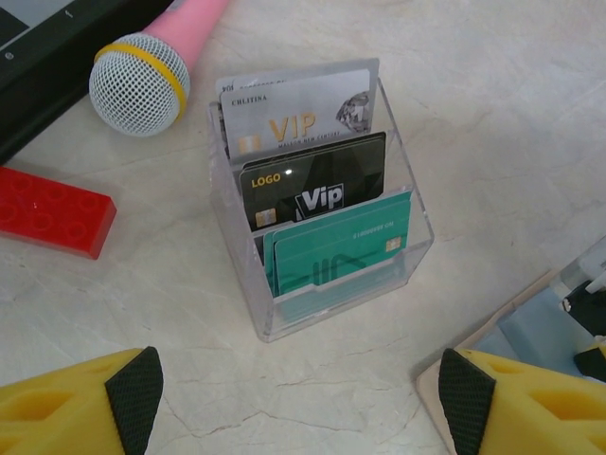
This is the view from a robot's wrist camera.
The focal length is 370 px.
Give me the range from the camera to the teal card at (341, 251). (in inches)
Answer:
8.1 inches
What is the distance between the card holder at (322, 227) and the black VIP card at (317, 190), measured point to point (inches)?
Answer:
0.9 inches
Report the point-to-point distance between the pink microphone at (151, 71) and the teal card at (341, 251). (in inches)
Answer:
5.5 inches
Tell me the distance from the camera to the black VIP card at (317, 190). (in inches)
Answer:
7.9 inches
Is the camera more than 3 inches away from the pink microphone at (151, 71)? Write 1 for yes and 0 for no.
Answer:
1
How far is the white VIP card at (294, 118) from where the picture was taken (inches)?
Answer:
7.7 inches
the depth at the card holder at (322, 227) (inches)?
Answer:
7.6 inches
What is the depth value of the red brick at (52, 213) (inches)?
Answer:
7.3 inches
